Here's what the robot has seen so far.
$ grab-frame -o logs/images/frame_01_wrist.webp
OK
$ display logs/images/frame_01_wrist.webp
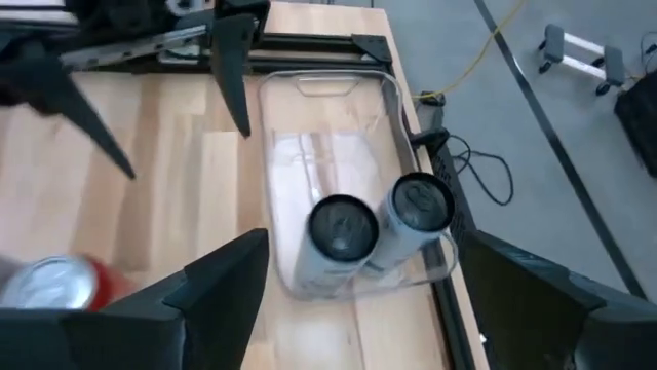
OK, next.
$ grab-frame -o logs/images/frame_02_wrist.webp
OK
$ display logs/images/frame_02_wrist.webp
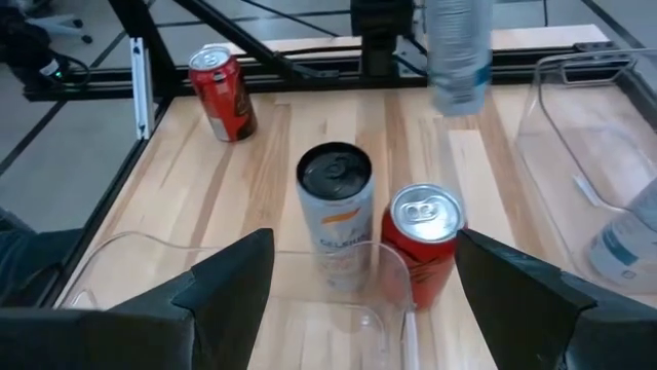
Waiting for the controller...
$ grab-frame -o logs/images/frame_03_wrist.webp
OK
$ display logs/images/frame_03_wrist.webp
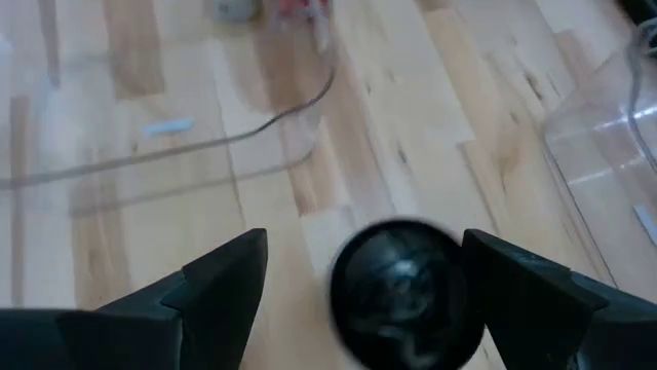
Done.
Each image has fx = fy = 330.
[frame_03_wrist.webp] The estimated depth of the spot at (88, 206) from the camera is 0.3 m.
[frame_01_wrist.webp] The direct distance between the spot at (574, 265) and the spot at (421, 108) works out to 1.0 m.
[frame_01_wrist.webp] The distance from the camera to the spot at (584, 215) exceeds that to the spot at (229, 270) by 1.5 m.
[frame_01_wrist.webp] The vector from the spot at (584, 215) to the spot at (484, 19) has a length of 1.5 m.
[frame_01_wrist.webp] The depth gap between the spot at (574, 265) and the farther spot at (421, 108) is 0.3 m.
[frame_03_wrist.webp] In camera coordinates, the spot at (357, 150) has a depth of 0.3 m.
